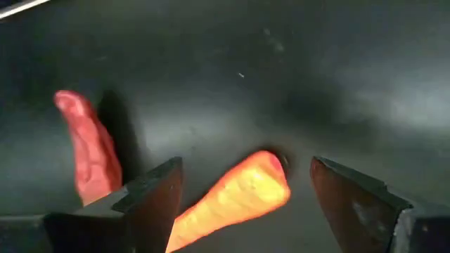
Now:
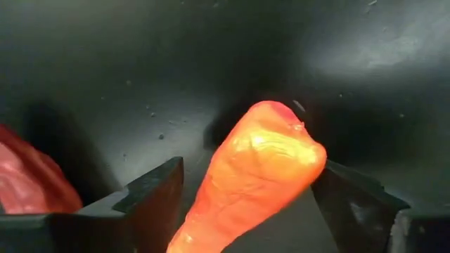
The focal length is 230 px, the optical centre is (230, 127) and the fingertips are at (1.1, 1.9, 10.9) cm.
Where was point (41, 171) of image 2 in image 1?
[105, 144]
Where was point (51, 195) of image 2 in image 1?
[108, 162]
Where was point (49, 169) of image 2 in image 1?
[109, 143]
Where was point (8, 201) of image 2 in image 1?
[80, 158]
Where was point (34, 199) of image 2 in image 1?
[99, 162]
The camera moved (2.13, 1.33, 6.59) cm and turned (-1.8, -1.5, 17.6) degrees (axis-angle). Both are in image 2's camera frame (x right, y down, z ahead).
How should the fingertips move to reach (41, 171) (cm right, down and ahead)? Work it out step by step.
Match in image 1: (105, 144)
Lens distortion: small
Corrected for the turn = (105, 144) rotated by (1.8, 1.5, -17.6) degrees = (123, 172)
Parallax in x = 123 - 41 = 82 px
Pixels from centre = 123 - 230 = -107 px
Depth = (focal length × move right - pixels from centre × move ahead) / parallax = (230 × 2.13 - (-107) × 6.59) / 82 = (489.9 - (-705.13)) / 82 = 1195.03 / 82 = 14.6 cm
Right of the camera ≈ -12.2 cm
Down from the camera ≈ 2.8 cm
From the fingertips = (right, down, depth) - fingertips = (-12.2, 2.8, 14.6) - (1.1, 1.9, 10.9) = (-13.3, 0.9, 3.7) cm
Between the fingers? no
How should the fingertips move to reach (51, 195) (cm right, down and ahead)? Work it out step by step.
Match in image 1: (108, 162)
Lens distortion: small
Corrected for the turn = (108, 162) rotated by (1.8, 1.5, -17.6) degrees = (131, 188)
Parallax in x = 131 - 51 = 80 px
Pixels from centre = 131 - 230 = -99 px
Depth = (focal length × move right - pixels from centre × move ahead) / parallax = (230 × 2.13 - (-99) × 6.59) / 80 = (489.9 - (-652.41)) / 80 = 1142.31 / 80 = 14.3 cm
Right of the camera = (x - centre x) × depth / focal length = (51 - 230) × 14.3 / 230 = -11.1 cm
Down from the camera = (y - centre y) × depth / focal length = (195 - 127) × 14.3 / 230 = 4.2 cm
From the fingertips = (right, down, depth) - fingertips = (-11.1, 4.2, 14.3) - (1.1, 1.9, 10.9) = (-12.2, 2.3, 3.4) cm
Between the fingers? no
